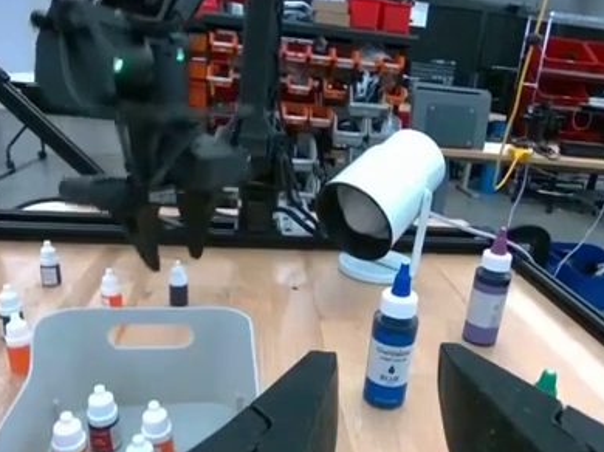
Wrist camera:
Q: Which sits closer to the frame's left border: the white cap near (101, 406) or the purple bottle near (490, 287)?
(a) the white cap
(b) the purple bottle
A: (a)
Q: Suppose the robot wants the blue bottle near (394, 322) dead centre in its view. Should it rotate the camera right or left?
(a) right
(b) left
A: (a)
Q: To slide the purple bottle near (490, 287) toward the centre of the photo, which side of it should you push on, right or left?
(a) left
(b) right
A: (b)
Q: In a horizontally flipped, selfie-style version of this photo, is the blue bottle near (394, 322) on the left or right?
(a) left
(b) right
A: (a)
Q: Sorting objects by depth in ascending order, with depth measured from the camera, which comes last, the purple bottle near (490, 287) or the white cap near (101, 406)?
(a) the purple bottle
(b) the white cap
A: (a)
